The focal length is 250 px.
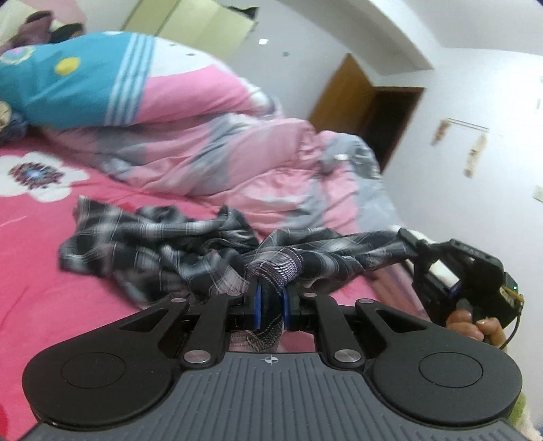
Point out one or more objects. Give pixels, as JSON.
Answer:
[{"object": "shirt", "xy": [169, 247]}, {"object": "sheet", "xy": [40, 305]}]

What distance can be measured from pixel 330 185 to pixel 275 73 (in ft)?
6.508

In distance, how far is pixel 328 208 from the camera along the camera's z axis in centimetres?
73.0

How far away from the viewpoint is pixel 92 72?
0.389 meters

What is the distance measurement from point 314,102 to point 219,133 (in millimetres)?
2139

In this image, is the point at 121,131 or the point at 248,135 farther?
the point at 248,135

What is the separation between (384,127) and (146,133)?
2323mm

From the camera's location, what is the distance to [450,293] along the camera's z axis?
24.4cm

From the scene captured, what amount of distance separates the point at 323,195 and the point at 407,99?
80.93 inches

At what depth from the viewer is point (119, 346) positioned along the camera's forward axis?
5.9 cm

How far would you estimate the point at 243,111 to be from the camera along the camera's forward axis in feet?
2.336

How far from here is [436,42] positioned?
169.7 centimetres

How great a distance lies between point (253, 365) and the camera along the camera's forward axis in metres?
0.060

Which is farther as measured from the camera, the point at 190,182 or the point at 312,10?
the point at 312,10

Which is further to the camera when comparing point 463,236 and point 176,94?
point 463,236

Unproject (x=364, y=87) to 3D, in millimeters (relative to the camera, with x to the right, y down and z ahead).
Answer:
(985, -1442, 2340)

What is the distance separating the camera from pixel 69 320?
178mm

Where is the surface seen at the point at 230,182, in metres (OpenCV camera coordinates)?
(-0.117, -0.103, 0.671)
